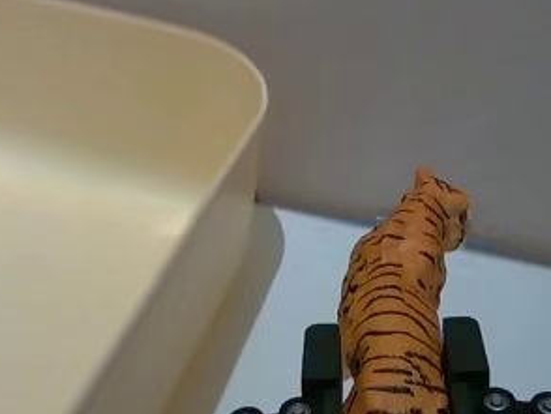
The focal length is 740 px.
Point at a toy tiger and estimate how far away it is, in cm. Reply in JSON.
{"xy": [396, 413], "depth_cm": 15.0}
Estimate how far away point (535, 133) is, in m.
0.312
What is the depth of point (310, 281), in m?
0.295
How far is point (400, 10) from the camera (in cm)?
29.1
